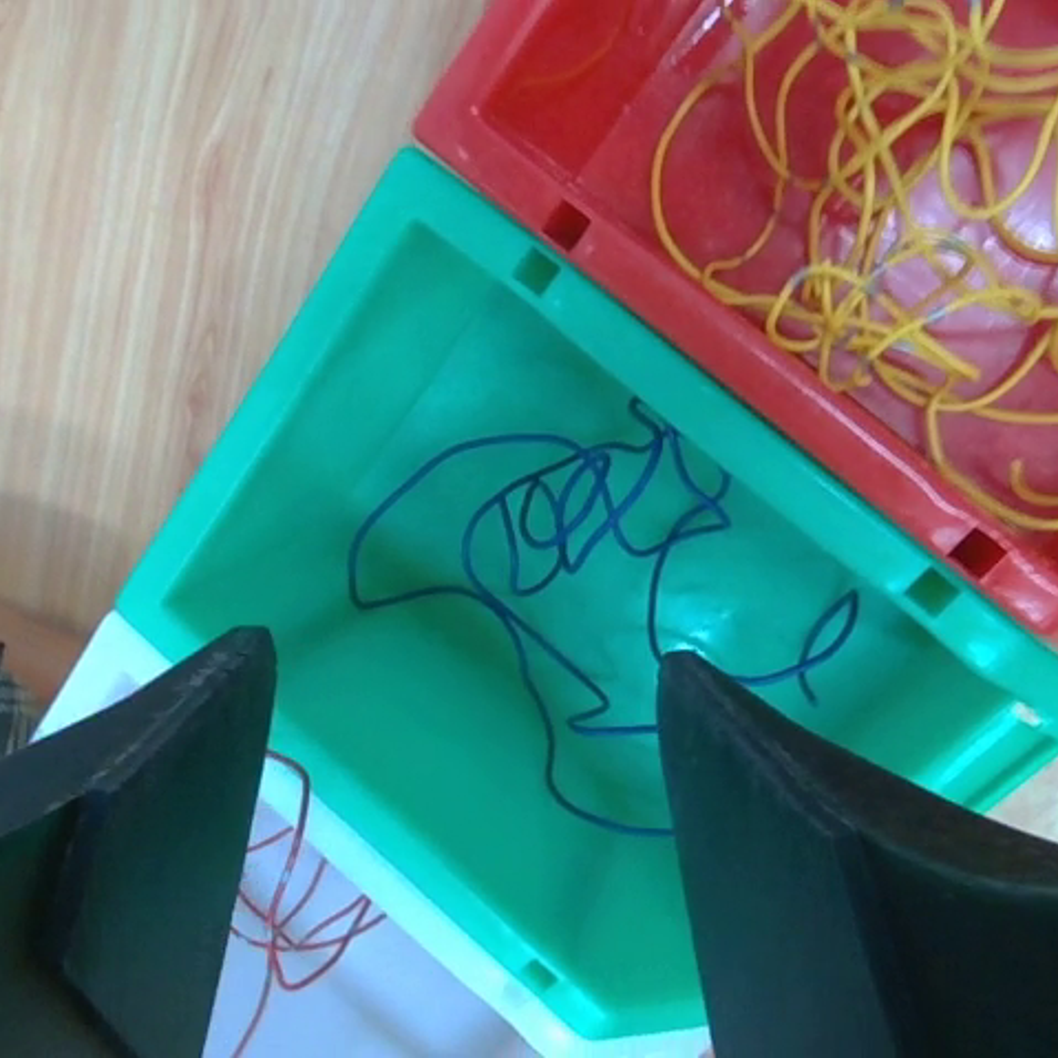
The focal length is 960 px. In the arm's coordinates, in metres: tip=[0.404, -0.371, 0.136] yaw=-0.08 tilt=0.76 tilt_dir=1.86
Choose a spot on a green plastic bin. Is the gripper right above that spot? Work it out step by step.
Green plastic bin: at (460, 350)
Where the gripper would land: (609, 541)
Gap right in the picture ~ -0.042 m
Gap up in the picture ~ 0.049 m
Picture right, in the arm's axes = (cos(yaw), sin(yaw)) = (cos(-0.08), sin(-0.08)) = (0.997, -0.080)
Picture up, in the arm's axes = (-sin(yaw), cos(yaw)) = (0.080, 0.997)
Move = gap right * picture right + gap up * picture up = -0.042 * (0.997, -0.080) + 0.049 * (0.080, 0.997) = (-0.038, 0.052) m
Target = tip + move = (0.404, -0.371) + (-0.038, 0.052) = (0.366, -0.319) m
Length of the move = sqrt((-0.038)**2 + 0.052**2) = 0.064 m
Lined up (within 0.02 m)? 0.064 >= 0.02, so no
